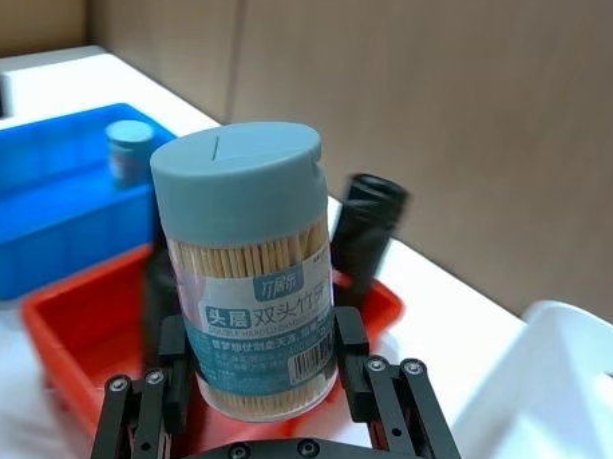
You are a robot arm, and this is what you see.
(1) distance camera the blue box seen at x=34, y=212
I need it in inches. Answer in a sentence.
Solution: The estimated depth of the blue box seen at x=34, y=212 from the camera is 22.0 inches.
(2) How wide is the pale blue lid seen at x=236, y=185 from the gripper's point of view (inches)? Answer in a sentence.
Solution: The real width of the pale blue lid seen at x=236, y=185 is roughly 1.7 inches.
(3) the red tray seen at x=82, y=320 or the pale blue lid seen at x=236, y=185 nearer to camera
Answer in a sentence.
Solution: For the red tray seen at x=82, y=320 versus the pale blue lid seen at x=236, y=185, closer to the camera is the pale blue lid.
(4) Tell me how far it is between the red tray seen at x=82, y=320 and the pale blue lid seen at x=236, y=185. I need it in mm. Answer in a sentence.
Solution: distance from the red tray seen at x=82, y=320 to the pale blue lid seen at x=236, y=185 is roughly 330 millimeters
